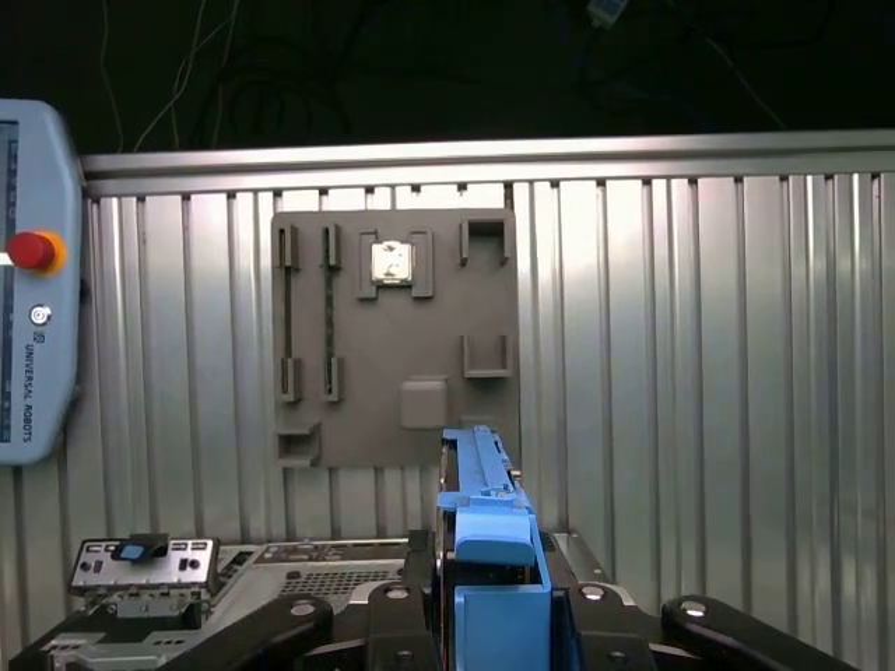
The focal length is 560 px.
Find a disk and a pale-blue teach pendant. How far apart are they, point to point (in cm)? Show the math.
Disk: at (484, 482), depth ≈ 17.1 cm
Pale-blue teach pendant: at (32, 337), depth ≈ 44.2 cm
Difference across the image ≈ 35.0 cm
Depth difference = 44.2 − 17.1 = 27.1 cm
Distance = √(difference across the image² + depth difference²) = √(35.0² + 27.1²) = 44.3 cm
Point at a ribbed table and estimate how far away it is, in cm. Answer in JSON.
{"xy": [698, 351], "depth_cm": 47.8}
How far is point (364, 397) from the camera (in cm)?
47.0
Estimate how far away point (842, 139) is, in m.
0.473
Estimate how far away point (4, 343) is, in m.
0.445
